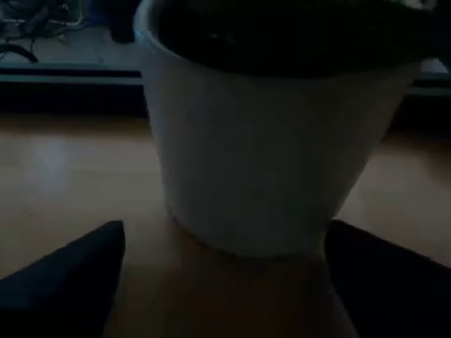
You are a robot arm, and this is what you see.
**The white pot at (277, 136) is the target. How far do I shift sideways and vertically to align?**
0.9 centimetres right, 3.9 centimetres up

